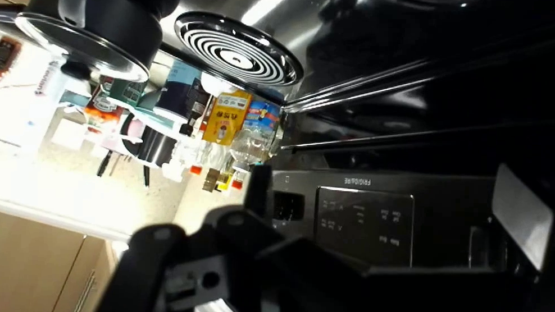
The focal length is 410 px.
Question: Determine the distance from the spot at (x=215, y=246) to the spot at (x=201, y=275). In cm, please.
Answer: 0.9 cm

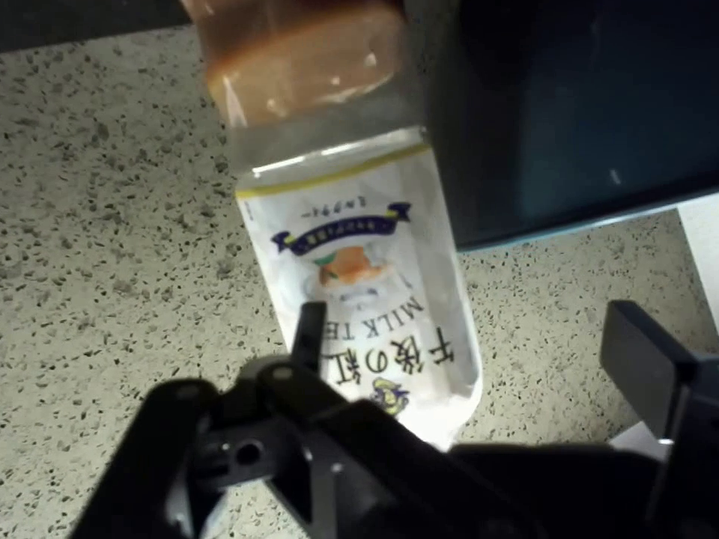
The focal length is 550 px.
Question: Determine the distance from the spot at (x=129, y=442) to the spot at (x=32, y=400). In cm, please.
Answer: 20.0 cm

